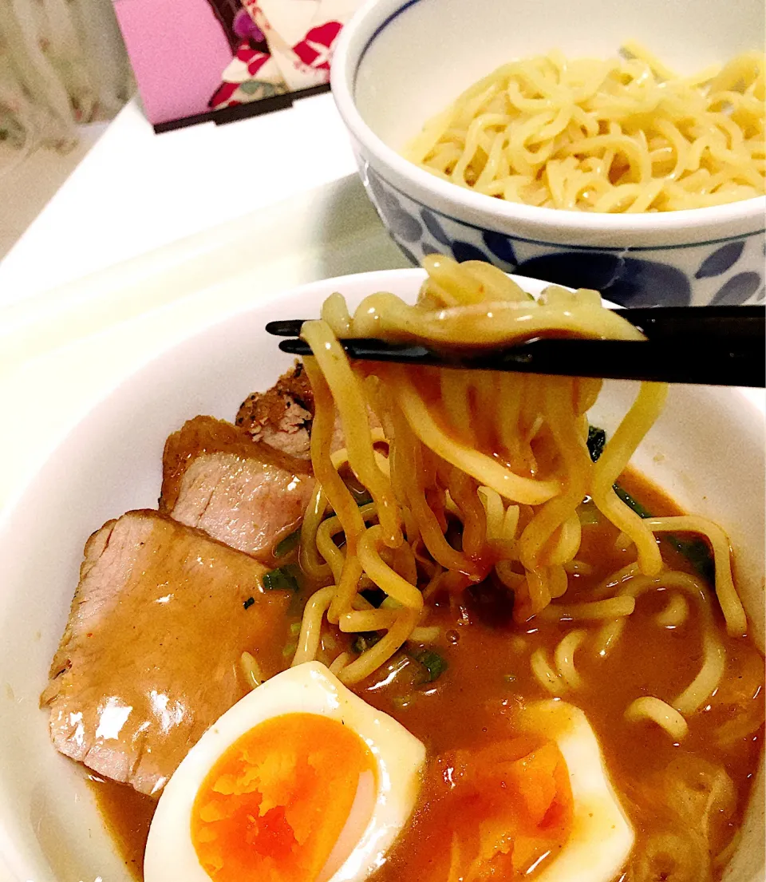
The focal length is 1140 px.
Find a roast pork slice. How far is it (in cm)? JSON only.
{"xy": [158, 646], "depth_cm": 24.7}
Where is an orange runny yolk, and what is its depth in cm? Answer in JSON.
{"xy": [493, 812], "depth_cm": 22.3}
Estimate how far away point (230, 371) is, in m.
0.27
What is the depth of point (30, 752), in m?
0.22
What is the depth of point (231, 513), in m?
0.27
